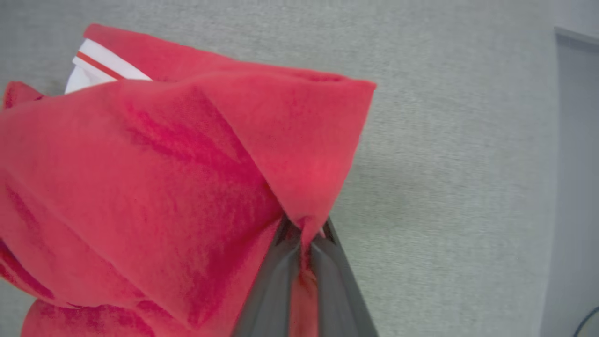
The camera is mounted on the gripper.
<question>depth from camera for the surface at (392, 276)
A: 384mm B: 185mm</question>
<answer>B</answer>
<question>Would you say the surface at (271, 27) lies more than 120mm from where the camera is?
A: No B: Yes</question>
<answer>B</answer>
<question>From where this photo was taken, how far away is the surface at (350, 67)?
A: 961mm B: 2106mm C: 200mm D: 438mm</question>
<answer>C</answer>
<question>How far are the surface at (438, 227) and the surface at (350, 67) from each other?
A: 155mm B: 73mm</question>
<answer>A</answer>
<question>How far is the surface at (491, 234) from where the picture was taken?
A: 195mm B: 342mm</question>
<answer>A</answer>
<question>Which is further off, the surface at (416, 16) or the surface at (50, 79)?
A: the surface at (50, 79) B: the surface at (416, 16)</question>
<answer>B</answer>
